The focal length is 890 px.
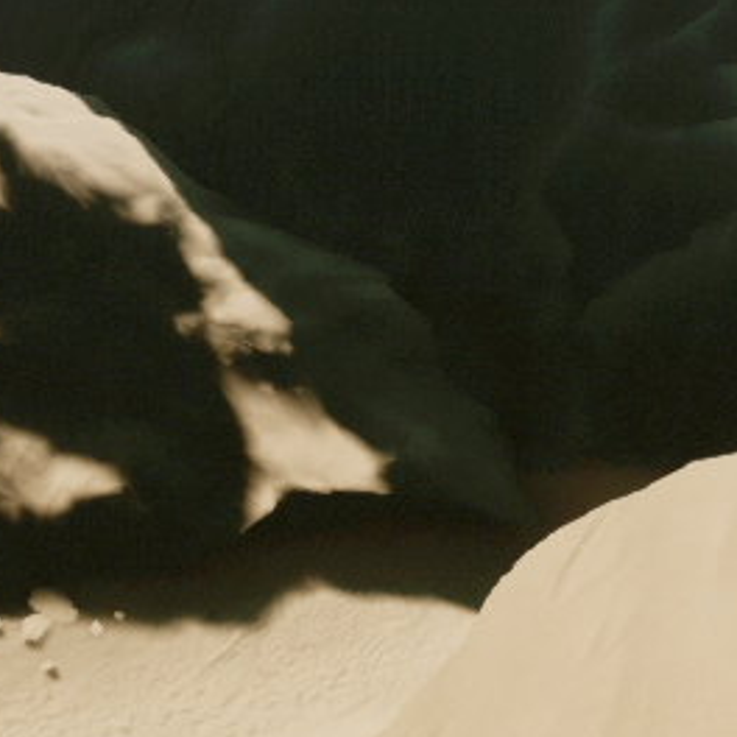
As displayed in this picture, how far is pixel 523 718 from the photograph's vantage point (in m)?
9.22

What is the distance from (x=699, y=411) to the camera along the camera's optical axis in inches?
1168

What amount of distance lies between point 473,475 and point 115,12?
2314 centimetres

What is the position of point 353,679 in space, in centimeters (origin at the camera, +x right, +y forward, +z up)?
(-27, 2263, -764)

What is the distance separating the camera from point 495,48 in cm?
3133

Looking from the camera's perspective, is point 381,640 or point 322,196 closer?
point 381,640

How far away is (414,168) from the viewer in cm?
3375

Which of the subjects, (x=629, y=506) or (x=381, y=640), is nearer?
(x=629, y=506)

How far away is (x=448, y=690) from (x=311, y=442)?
15.8 metres

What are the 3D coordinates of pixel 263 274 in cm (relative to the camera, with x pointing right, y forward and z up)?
(-311, 2790, 295)

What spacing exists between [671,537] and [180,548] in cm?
1641

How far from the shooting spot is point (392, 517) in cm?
2729

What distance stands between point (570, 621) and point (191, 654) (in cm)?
1487

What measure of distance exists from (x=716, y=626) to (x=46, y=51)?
33.8m

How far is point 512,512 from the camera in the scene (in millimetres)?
27630

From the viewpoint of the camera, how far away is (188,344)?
85.3 feet

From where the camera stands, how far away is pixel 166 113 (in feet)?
109

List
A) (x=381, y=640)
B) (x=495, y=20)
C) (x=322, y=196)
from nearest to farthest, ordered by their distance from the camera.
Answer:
1. (x=381, y=640)
2. (x=495, y=20)
3. (x=322, y=196)

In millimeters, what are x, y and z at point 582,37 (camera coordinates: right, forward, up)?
(7960, 31801, 12249)

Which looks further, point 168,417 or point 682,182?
point 682,182

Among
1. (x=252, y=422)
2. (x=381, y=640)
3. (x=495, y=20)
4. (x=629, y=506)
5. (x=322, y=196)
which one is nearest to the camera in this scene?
(x=629, y=506)

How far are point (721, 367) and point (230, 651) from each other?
17.7 m

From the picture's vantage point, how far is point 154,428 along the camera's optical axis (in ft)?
81.6
